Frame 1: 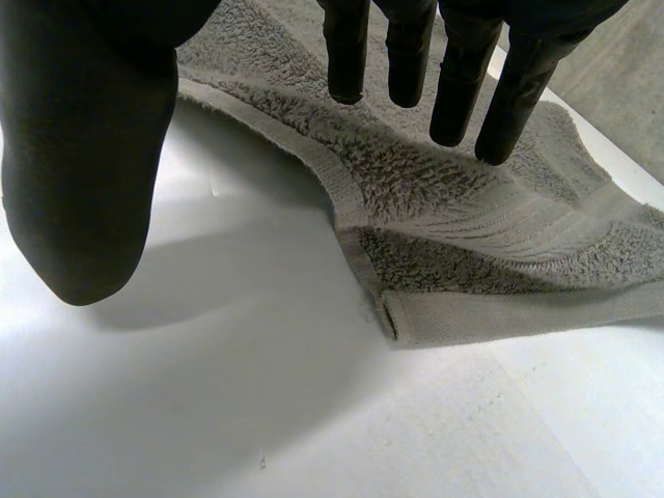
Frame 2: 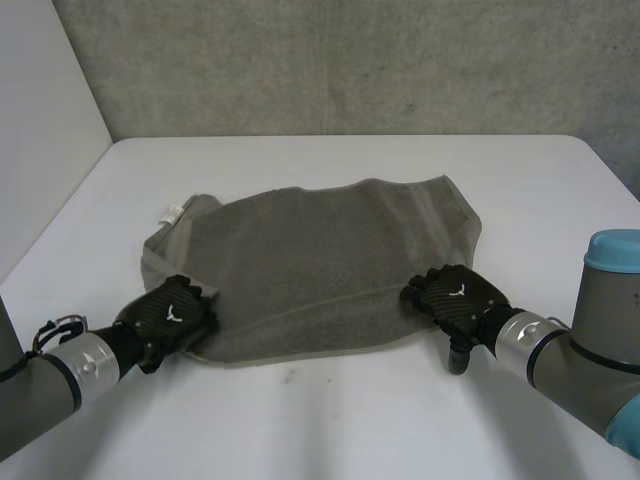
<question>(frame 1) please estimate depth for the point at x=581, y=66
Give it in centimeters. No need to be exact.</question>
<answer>58 cm</answer>
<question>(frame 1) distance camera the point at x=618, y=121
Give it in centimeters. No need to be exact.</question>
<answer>56 cm</answer>
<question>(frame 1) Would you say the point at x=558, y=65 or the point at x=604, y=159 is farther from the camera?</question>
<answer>The point at x=558, y=65</answer>
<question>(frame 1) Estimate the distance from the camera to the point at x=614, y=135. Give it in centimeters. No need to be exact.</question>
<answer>57 cm</answer>
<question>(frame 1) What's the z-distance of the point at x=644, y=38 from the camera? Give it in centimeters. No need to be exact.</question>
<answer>53 cm</answer>
